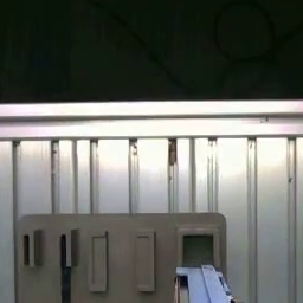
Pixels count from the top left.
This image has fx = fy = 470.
<question>quick check: the surface at (x=227, y=19) or the grey slotted fixture plate at (x=120, y=272) closer to cam?
A) the grey slotted fixture plate at (x=120, y=272)
B) the surface at (x=227, y=19)</question>
<answer>A)</answer>
<question>Please determine whether the surface at (x=218, y=62) is closer to the camera than the surface at (x=89, y=281).
A) Yes
B) No</question>
<answer>B)</answer>
<question>What's the distance between the grey slotted fixture plate at (x=120, y=272) and the surface at (x=177, y=245)?
A) 47 mm
B) 20 mm
C) 73 mm
D) 30 mm</question>
<answer>C)</answer>
